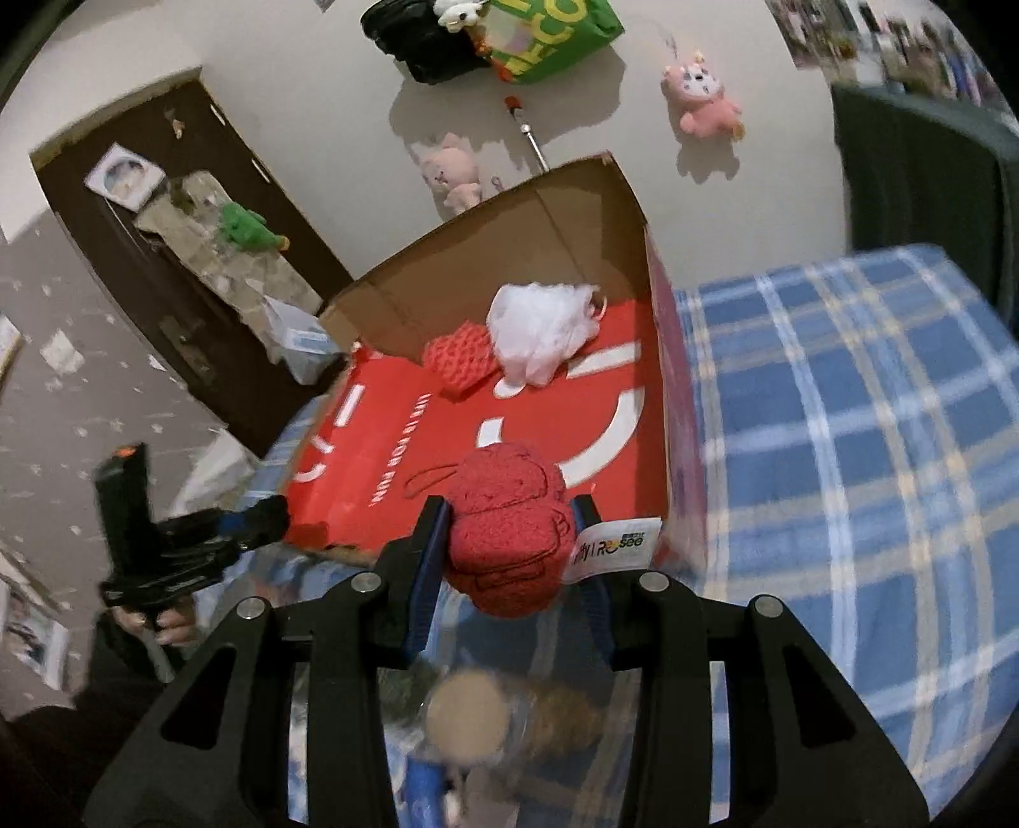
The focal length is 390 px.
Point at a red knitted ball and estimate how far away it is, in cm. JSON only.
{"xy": [461, 359], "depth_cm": 35.1}
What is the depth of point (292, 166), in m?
1.142
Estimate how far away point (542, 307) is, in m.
0.298
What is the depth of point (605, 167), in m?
0.254
